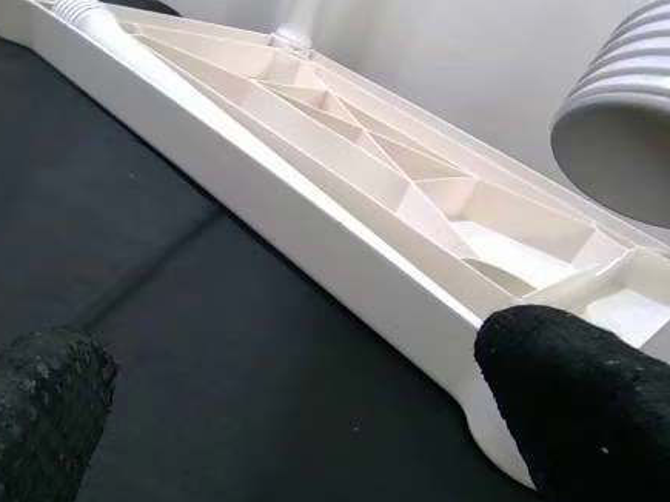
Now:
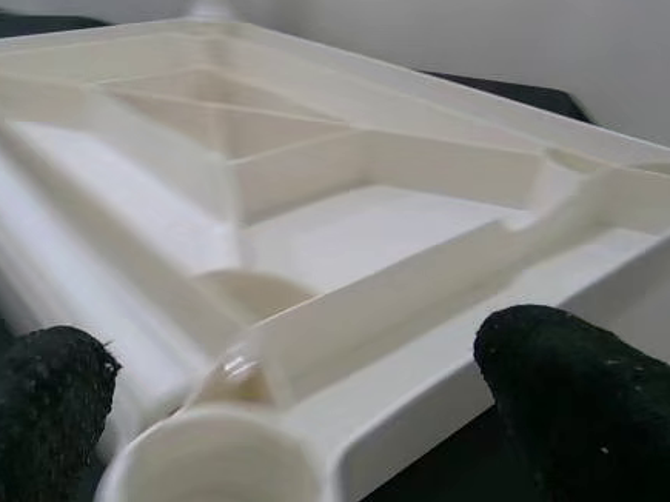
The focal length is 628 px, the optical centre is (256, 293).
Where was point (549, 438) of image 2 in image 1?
on the gripper
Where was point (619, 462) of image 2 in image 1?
on the gripper
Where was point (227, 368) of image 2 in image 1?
hidden
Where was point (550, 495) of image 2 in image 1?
on the gripper
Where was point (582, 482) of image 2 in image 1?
on the gripper
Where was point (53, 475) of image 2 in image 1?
on the gripper
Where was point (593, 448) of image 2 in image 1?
on the gripper
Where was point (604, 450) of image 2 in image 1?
on the gripper
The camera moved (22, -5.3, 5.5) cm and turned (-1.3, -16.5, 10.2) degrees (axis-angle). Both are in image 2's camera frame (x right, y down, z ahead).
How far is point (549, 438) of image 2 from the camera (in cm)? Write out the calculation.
Same point in image 1: it moves with the camera, so can't triangulate
Depth by eye ≈ 8.3 cm
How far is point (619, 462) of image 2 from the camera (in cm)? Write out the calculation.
Same point in image 1: it moves with the camera, so can't triangulate
Depth by eye ≈ 6.9 cm
